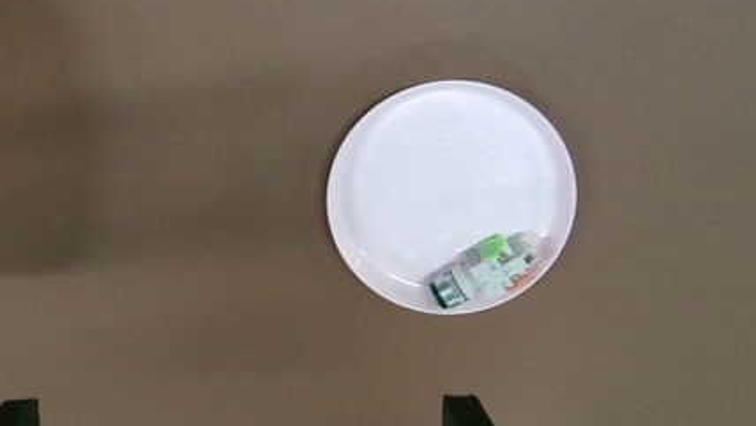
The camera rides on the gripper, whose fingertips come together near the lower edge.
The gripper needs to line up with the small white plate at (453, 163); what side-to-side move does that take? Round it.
14 cm to the right.
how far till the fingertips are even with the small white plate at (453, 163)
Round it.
36 cm more.
